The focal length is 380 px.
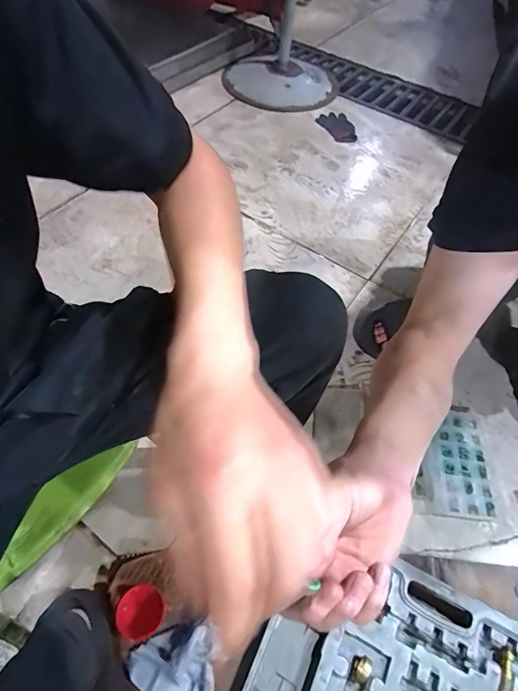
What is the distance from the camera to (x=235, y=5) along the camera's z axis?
182.1 centimetres

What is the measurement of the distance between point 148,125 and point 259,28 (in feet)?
6.709

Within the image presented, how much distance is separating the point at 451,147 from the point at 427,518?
4.210 feet

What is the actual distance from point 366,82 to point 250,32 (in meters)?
0.602

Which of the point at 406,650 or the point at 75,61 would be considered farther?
the point at 406,650

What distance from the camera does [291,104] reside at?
146.6 centimetres

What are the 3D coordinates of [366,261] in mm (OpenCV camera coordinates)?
(291, -229, 1033)

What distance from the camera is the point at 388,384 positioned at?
39.4 cm

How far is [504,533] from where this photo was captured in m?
0.690

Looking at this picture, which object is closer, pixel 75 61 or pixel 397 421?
pixel 75 61

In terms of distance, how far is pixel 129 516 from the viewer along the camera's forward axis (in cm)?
65.1

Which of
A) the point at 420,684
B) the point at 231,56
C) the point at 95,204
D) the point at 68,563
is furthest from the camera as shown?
the point at 231,56

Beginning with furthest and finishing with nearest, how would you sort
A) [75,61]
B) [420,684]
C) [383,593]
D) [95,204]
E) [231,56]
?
[231,56]
[95,204]
[420,684]
[383,593]
[75,61]

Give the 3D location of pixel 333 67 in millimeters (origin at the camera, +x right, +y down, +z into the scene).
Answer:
(324, -1208, 1655)

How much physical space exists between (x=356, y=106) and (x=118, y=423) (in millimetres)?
1507

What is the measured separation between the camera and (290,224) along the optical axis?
109.0 cm

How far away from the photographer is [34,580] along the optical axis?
600 millimetres

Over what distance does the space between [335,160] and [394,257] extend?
0.513m

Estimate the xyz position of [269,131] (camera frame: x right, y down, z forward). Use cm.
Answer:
(3.9, -77.5, 137.8)

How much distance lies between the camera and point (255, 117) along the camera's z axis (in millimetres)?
1423

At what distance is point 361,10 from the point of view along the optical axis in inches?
81.53

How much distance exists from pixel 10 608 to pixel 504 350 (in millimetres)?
1058
